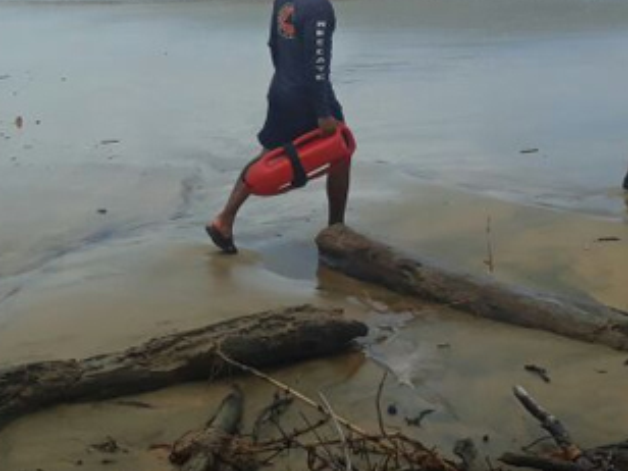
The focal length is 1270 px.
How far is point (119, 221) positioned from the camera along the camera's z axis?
750cm

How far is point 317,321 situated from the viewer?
4949 millimetres

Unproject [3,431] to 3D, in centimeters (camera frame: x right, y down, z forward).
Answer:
(-106, 67, 430)

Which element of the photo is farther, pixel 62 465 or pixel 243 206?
pixel 243 206

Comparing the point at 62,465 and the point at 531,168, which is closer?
the point at 62,465

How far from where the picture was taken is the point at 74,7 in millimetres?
17589

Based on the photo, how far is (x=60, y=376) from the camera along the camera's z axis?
448 centimetres

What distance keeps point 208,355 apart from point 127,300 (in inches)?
51.9

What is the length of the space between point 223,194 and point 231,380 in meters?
3.48

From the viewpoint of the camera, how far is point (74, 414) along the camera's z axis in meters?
4.45

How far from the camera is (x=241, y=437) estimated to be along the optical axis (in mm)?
4194

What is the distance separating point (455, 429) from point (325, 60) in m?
2.76

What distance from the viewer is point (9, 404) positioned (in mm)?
4328

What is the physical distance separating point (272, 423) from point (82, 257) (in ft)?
8.49

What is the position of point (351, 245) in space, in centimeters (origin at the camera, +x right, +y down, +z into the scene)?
(18, 5, 621)

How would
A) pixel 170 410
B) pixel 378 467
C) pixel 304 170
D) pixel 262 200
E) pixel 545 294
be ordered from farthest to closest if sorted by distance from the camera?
pixel 262 200, pixel 304 170, pixel 545 294, pixel 170 410, pixel 378 467

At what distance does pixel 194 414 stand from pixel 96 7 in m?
13.9

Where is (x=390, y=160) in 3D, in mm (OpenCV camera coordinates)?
(532, -528, 8919)

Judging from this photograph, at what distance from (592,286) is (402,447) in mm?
2290

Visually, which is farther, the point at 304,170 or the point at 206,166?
the point at 206,166

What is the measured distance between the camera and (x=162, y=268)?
6.47 m

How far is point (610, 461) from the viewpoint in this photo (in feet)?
12.8

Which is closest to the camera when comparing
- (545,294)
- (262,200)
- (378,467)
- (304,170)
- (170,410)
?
(378,467)
